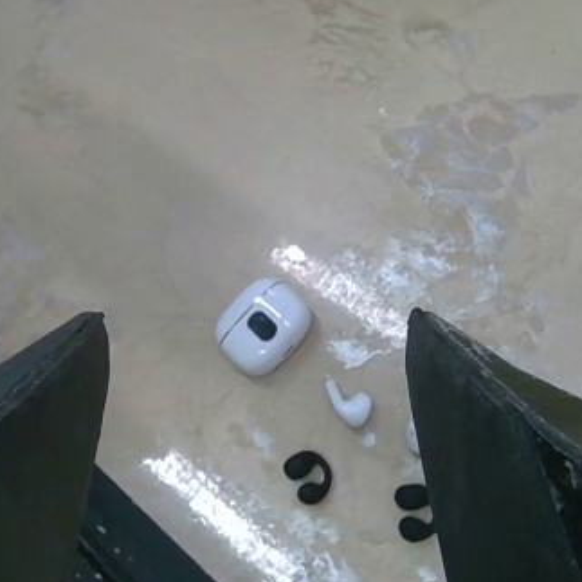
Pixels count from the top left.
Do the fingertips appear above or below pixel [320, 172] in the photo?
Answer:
The fingertips appear below pixel [320, 172] in the photo.
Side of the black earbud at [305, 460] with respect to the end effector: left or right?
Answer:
Right.
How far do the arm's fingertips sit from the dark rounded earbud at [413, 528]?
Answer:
I'd put it at 24.0 centimetres.
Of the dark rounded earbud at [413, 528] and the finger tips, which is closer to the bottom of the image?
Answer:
The dark rounded earbud at [413, 528] is nearer the bottom of the image than the finger tips.
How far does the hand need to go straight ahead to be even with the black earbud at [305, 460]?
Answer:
Approx. 6.7 centimetres.
